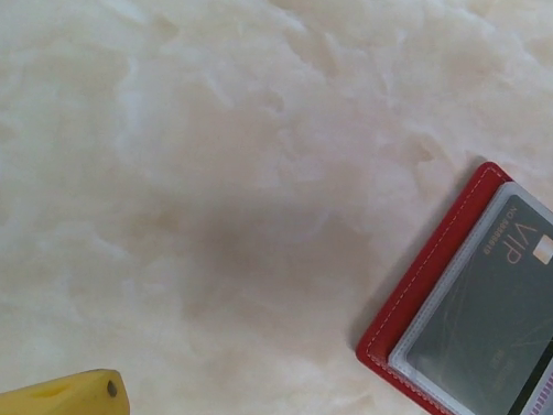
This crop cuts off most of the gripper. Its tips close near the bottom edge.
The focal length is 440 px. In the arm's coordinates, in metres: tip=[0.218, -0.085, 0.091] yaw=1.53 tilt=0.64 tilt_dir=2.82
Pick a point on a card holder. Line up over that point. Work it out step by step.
Card holder: at (434, 288)
Where the gripper would land: (300, 353)
Offset right in the image ≈ 0.053 m
Offset up in the image ≈ 0.026 m
Image right, in the arm's axes = (cos(yaw), sin(yaw)) = (cos(1.53), sin(1.53)) = (0.041, 0.999)
Image up, in the arm's axes = (-sin(yaw), cos(yaw)) = (-0.999, 0.041)
Move = offset right · image right + offset up · image up = 0.053 · (0.041, 0.999) + 0.026 · (-0.999, 0.041) = (-0.024, 0.054) m
Goal = tip + move = (0.218, -0.085) + (-0.024, 0.054) = (0.194, -0.031) m
Length of the move = √((-0.024)² + 0.054²) = 0.059 m
Lined up before moving (within 0.02 m)? 0.059 ≥ 0.02, so no
